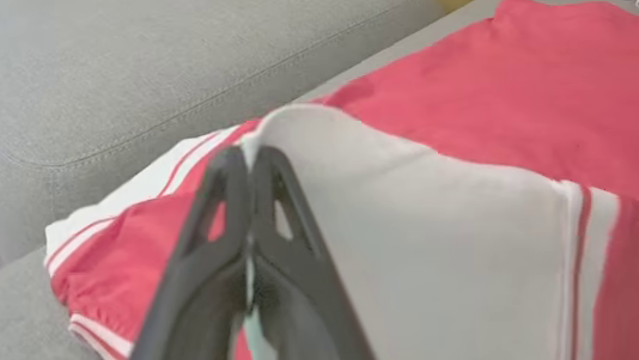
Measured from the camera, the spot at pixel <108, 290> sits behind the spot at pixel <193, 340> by 197 mm.
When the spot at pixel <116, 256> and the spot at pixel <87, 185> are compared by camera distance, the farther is the spot at pixel <87, 185>.
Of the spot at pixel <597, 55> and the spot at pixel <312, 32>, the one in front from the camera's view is the spot at pixel <597, 55>.
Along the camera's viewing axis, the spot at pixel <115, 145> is 491 mm out.
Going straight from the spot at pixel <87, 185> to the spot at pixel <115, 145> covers 42 mm.
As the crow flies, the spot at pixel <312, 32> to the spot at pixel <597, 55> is 295 mm.
